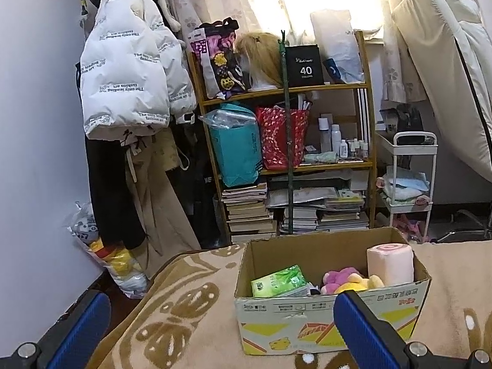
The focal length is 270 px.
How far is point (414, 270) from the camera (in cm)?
28.2
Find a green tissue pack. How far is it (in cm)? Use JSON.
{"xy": [278, 282], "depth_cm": 34.6}
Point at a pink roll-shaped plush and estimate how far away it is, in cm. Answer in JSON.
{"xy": [391, 264], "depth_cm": 27.7}
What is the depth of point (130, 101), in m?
0.69
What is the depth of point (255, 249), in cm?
41.8
